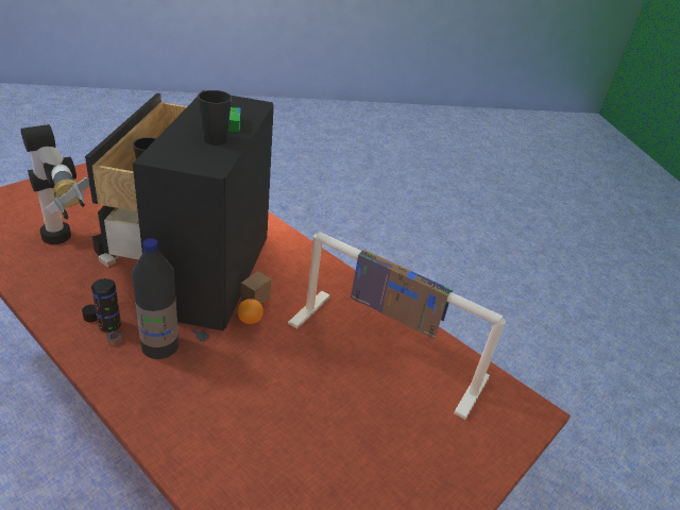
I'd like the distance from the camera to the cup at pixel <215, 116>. 1.29 m
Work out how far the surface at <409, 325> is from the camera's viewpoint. 1.38 m
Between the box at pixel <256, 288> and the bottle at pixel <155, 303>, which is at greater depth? the box
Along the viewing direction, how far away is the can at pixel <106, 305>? 1.38 m
